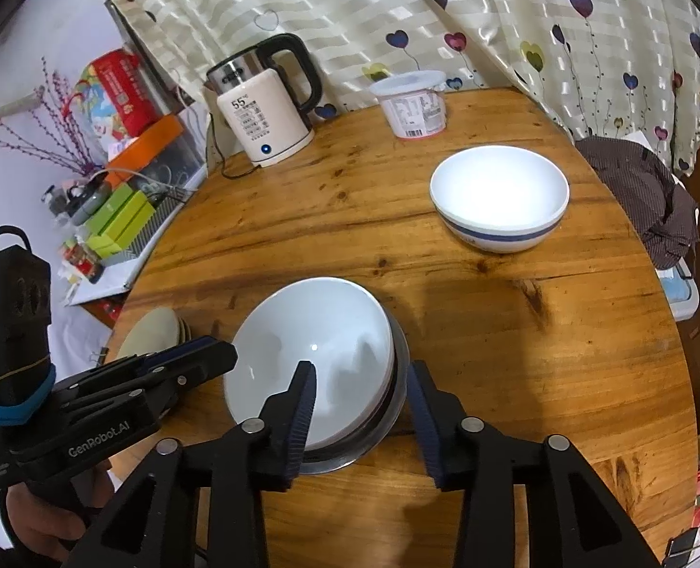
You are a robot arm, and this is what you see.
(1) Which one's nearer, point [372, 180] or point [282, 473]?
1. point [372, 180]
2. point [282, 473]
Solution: 2.
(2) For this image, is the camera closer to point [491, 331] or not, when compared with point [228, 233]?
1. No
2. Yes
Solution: 2.
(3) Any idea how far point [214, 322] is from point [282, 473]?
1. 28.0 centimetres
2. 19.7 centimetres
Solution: 1.
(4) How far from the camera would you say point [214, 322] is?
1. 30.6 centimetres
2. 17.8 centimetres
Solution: 1.
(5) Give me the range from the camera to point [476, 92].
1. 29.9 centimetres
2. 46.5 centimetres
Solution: 2.
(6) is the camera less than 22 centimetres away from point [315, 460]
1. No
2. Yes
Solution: 2.
